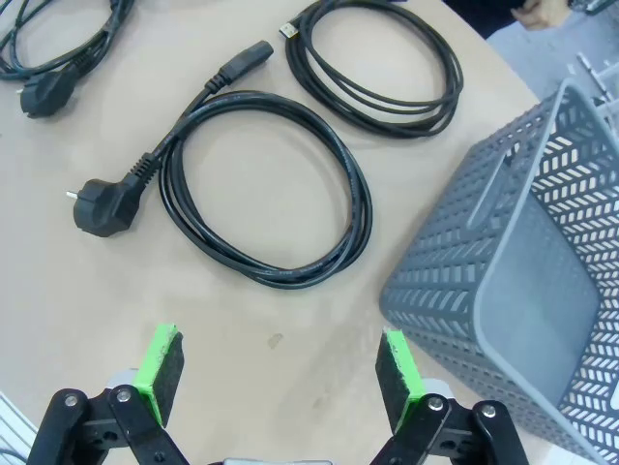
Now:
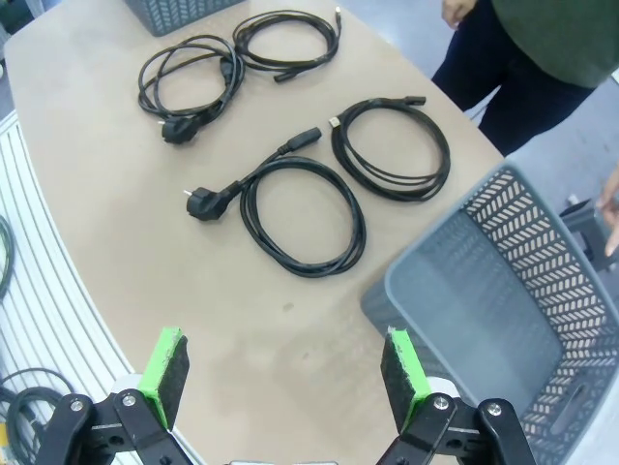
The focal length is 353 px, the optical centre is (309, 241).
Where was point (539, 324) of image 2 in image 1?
[578, 273]
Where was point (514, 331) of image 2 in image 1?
[557, 290]
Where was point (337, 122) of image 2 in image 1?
[292, 30]
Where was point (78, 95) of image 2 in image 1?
out of view
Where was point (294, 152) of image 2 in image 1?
[233, 85]
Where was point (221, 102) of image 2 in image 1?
[105, 33]
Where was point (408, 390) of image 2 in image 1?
on the gripper
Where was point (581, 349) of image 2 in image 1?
out of view
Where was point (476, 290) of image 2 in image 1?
[515, 248]
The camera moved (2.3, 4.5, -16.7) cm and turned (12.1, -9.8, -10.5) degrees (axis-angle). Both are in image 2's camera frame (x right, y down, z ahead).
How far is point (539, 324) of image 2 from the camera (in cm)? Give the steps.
Match in image 1: (578, 273)
Lens distortion: too large to triangulate
Estimated depth ≈ 41.9 cm
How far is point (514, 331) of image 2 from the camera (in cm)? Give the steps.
Match in image 1: (557, 290)
Lens distortion: too large to triangulate
Estimated depth ≈ 41.2 cm
